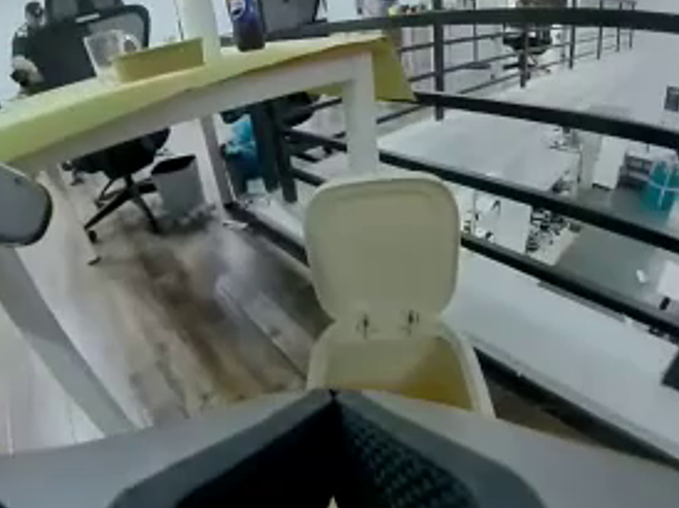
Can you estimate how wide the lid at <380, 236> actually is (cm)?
18.0 cm
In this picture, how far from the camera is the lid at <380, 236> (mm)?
440 mm
